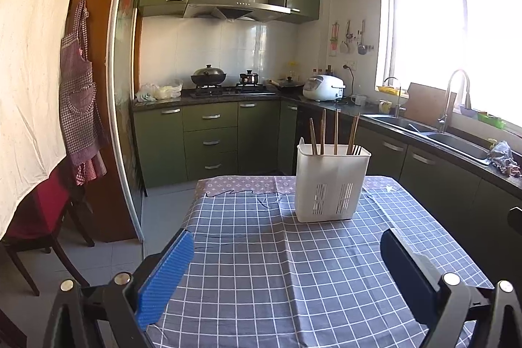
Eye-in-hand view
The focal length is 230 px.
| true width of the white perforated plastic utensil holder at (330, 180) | 14.0 cm |
